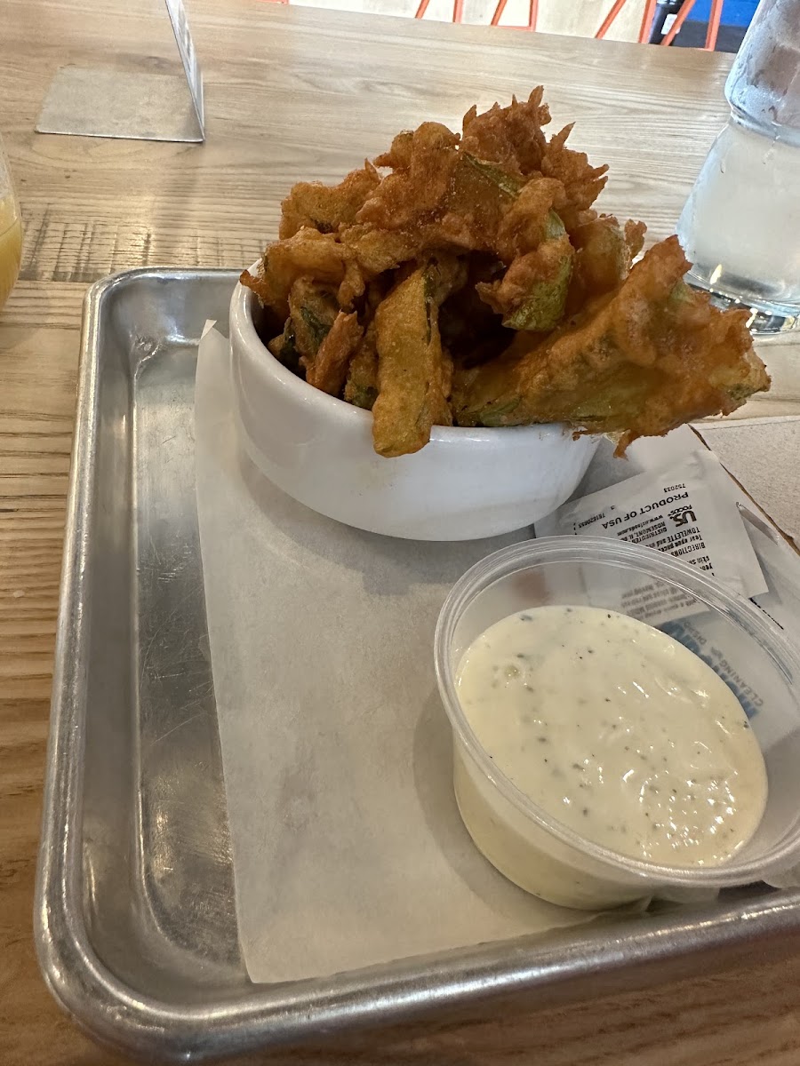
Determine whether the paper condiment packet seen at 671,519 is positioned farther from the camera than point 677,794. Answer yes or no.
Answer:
Yes
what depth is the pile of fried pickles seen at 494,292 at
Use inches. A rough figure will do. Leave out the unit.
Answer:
11
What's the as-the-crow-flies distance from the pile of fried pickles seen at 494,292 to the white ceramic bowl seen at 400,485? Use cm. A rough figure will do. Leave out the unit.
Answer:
6
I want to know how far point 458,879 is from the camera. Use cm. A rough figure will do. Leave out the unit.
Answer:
25
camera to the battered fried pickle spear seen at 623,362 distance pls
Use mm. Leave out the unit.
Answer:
275
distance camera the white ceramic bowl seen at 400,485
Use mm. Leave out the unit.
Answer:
296
